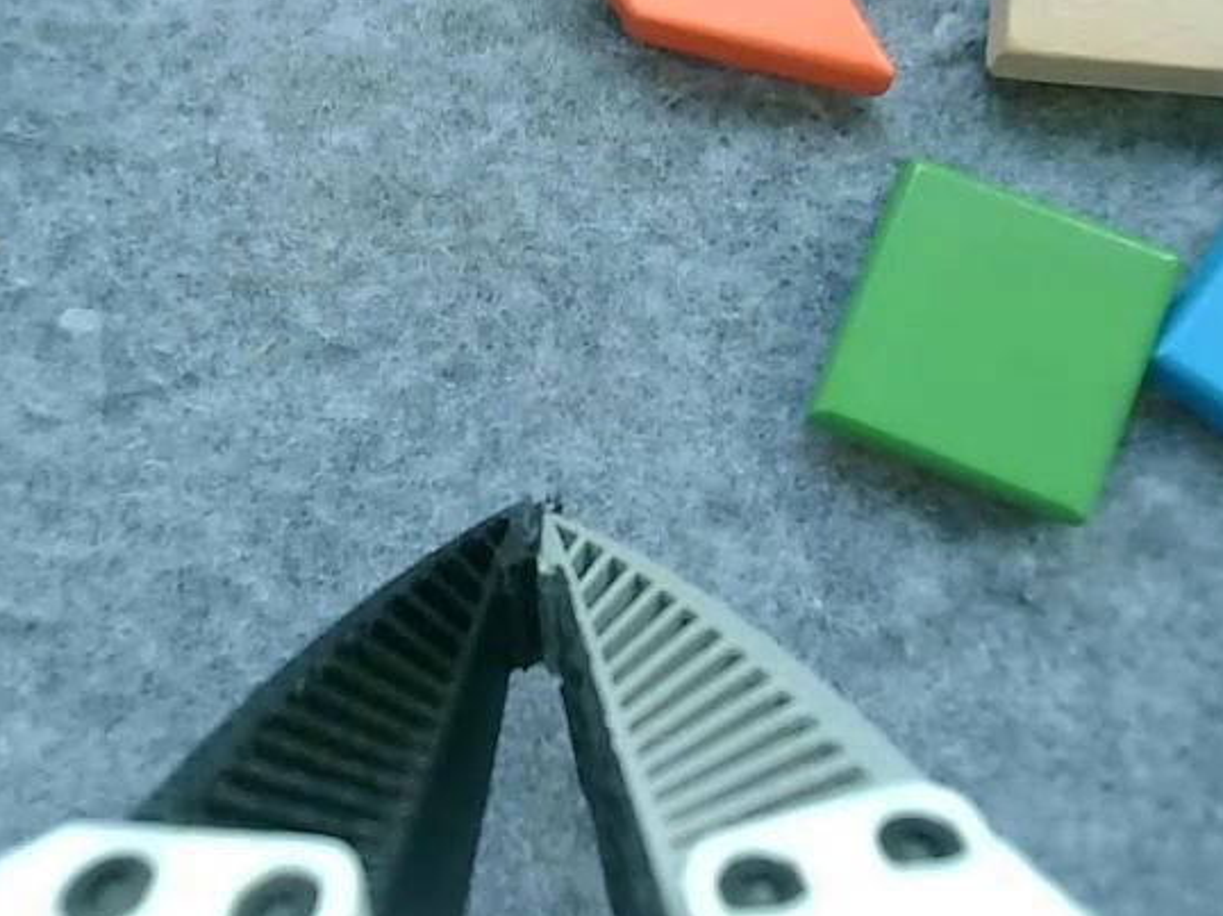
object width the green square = 34 mm
